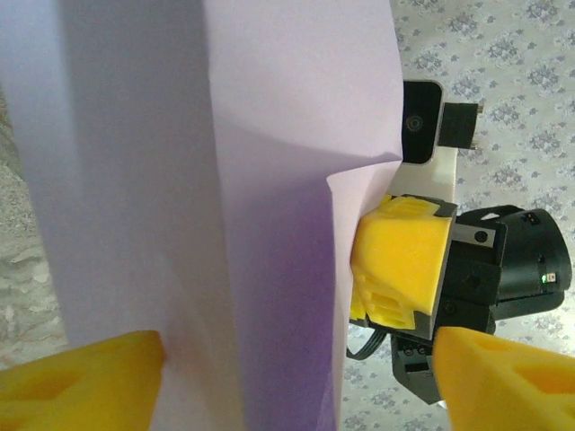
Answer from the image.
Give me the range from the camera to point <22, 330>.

roughly 233 millimetres

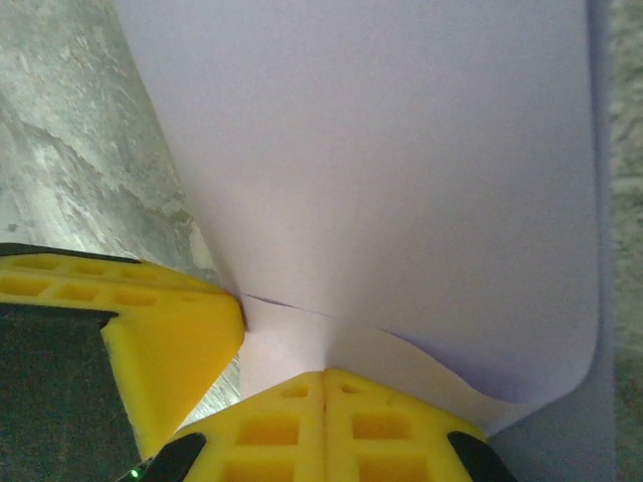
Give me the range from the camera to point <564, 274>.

roughly 47 millimetres

